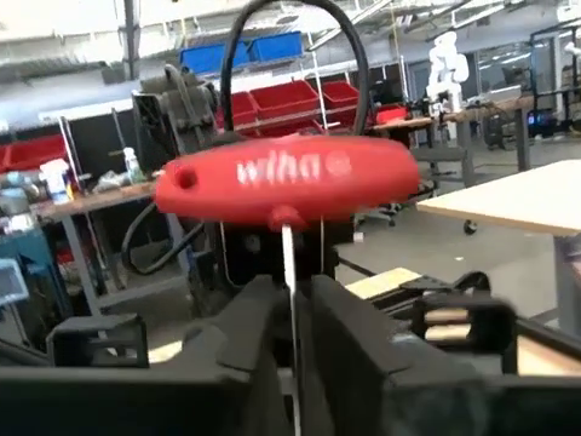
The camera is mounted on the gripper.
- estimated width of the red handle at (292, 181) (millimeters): 25
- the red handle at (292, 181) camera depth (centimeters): 11
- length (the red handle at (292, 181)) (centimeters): 8
